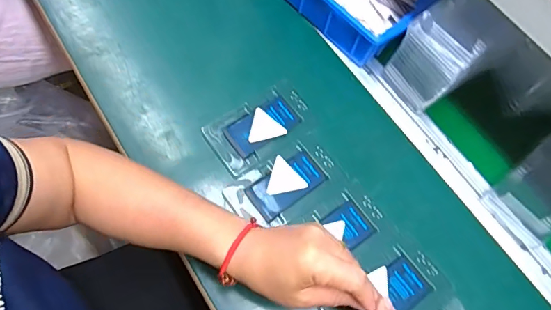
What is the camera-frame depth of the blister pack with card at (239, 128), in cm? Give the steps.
Opposite edges: (216, 154), (297, 95)
True size across the line of sight ~ 12.0 cm
Size in the image = sqrt((297 - 216)**2 + (154 - 95)**2) = 100 px
Focal length ~ 410 px
Depth = focal length * true size / size in the image = 410 * 12.0 / 100 = 49.2 cm
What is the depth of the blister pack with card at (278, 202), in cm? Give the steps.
Opposite edges: (237, 212), (315, 162)
True size across the line of sight ~ 10.4 cm
Size in the image = sqrt((315 - 237)**2 + (212 - 162)**2) = 93 px
Depth = focal length * true size / size in the image = 410 * 10.4 / 93 = 45.8 cm
